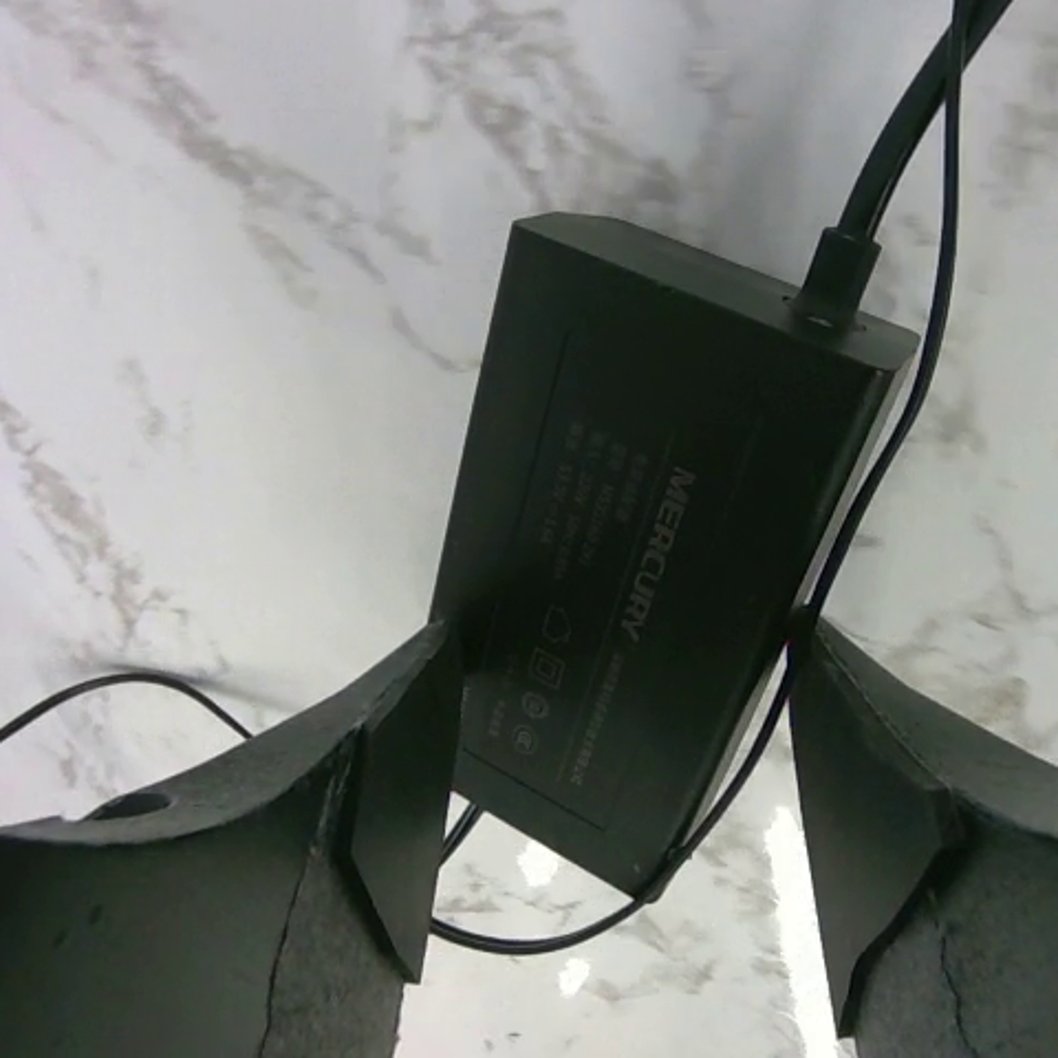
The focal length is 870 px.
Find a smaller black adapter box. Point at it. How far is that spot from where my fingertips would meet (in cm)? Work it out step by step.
Where the fingertips would meet: pixel (624, 640), depth ≈ 14.9 cm
Smaller black adapter box: pixel (668, 441), depth ≈ 12.0 cm
Ahead = object depth - fingertip depth = 12.0 - 14.9 = -2.9 cm
Right of the fingertips ≈ 0.6 cm
Down from the fingertips ≈ -3.1 cm
Total distance = √(ahead² + right² + down²) = √((-2.9)² + 0.6² + (-3.1)²) = 4.3 cm
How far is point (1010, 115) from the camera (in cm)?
13.0
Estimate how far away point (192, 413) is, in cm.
19.3
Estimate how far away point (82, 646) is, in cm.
23.4
